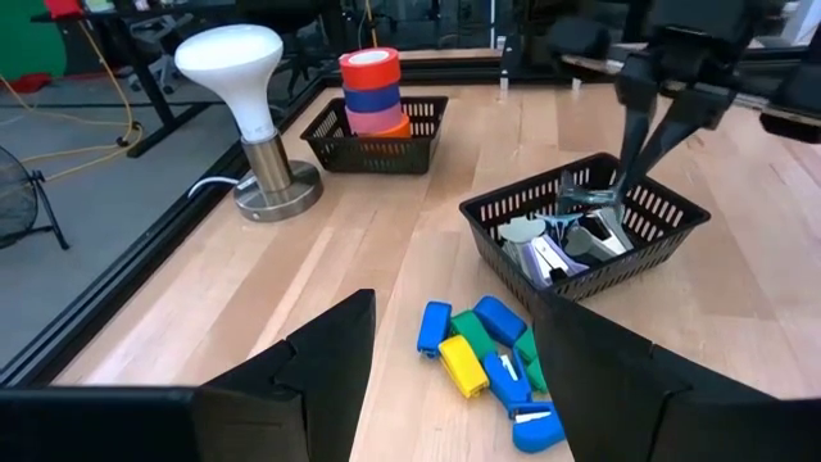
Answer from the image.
[request] The tape at (368, 66): which way does the lamp at (226, 58) have to move to get there, right or left?
[reply] right
[request] In the image, is the lamp at (226, 58) up or down from the black basket at (349, 154)?
[reply] up
[request] If we drive the gripper forward 180 mm, do the fingertips go past the point where they'd be even with the lamp at (226, 58)? Reply YES or NO.
[reply] NO
